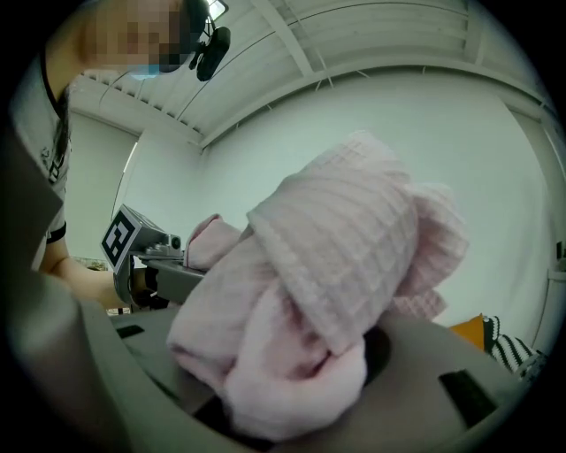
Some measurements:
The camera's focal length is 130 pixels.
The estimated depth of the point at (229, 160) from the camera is 1445 millimetres.
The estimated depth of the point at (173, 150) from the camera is 1432 millimetres.
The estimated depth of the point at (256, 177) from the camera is 1160 millimetres.
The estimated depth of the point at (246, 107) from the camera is 1209 millimetres.
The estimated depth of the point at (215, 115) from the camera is 1405 millimetres.
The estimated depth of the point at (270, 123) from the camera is 1228 millimetres.
